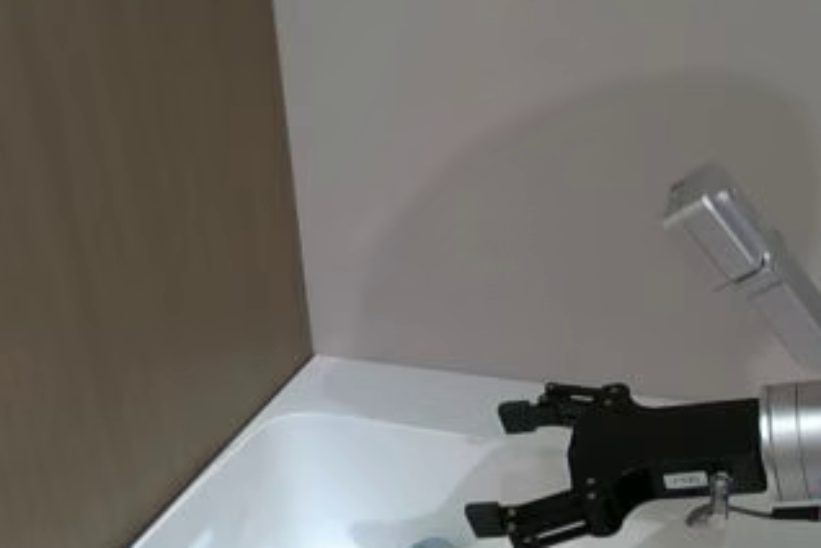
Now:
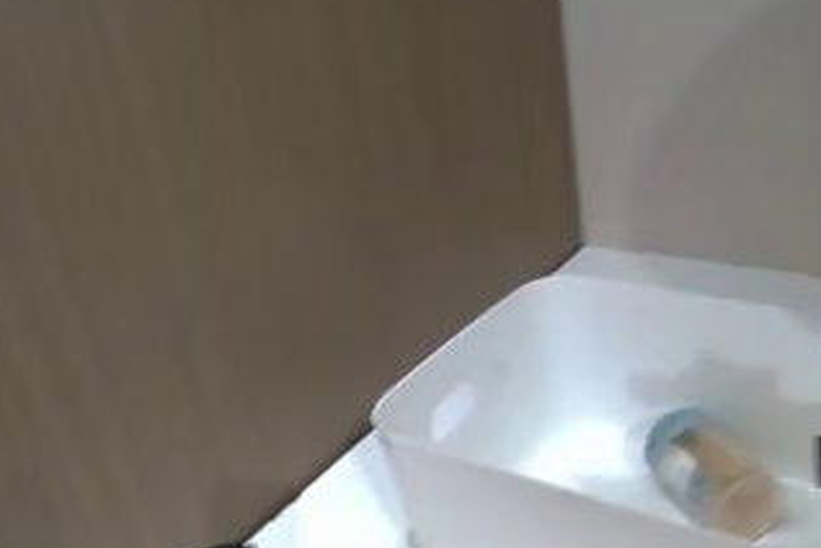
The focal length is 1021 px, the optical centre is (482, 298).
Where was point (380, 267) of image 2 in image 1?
[108, 404]
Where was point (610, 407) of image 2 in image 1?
[354, 537]
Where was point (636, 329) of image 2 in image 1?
[378, 462]
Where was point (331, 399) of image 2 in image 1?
out of view
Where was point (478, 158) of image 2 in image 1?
[208, 281]
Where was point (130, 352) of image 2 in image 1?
out of view
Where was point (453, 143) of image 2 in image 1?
[182, 268]
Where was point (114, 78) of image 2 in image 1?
out of view
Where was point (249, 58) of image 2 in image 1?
out of view
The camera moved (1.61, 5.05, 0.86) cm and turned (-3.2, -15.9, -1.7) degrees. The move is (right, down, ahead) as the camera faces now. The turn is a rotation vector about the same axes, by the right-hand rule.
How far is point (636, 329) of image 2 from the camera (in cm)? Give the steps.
Match in image 1: (378, 462)
Lens distortion: small
Without the rotation = (378, 462) rotated by (3.2, 15.9, 1.7) degrees = (659, 406)
Parallax in y = 406 - 329 = 77 px
Pixels from centre = 406 - 298 = 108 px
Depth = (focal length × move down - pixels from centre × move ahead) / parallax = (1021 × 5.05 - 108 × 0.86) / 77 = (5156.05 - 92.88) / 77 = 5063.17 / 77 = 65.8 cm
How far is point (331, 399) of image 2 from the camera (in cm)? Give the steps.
Match in image 1: out of view, so can't triangulate
Depth by eye ≈ 71.0 cm
